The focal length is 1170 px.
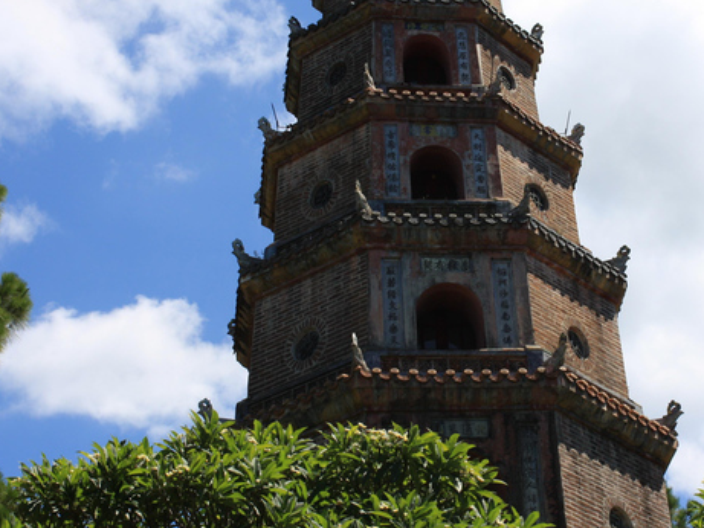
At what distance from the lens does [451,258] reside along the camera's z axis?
19215 mm

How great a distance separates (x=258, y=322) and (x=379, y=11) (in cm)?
711

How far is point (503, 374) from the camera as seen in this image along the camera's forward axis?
17.2 m

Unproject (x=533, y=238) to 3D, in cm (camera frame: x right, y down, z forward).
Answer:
(303, -42, 1933)

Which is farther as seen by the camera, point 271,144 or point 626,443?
point 271,144

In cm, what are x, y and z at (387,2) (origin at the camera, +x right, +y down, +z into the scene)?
(70, -521, 2316)

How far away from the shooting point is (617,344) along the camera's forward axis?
19923 mm

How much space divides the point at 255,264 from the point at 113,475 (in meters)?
8.75

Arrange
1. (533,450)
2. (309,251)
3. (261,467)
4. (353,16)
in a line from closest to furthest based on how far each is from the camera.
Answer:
1. (261,467)
2. (533,450)
3. (309,251)
4. (353,16)

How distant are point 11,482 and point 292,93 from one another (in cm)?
1420

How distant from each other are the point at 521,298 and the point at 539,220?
2.30 meters

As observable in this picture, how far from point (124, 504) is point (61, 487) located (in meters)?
0.65

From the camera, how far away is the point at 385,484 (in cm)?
1229

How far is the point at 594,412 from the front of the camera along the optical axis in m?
17.6

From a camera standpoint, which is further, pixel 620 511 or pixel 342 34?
pixel 342 34

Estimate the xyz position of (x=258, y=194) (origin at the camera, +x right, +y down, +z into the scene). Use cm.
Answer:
(-183, -137, 2322)

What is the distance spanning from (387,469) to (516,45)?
44.7 feet

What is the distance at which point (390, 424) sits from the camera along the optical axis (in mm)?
17034

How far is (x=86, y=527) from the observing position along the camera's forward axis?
39.1 feet

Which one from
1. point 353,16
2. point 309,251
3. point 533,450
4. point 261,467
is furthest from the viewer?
point 353,16

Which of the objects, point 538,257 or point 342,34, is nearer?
point 538,257

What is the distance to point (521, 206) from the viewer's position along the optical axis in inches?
768

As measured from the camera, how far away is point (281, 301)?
1991 cm
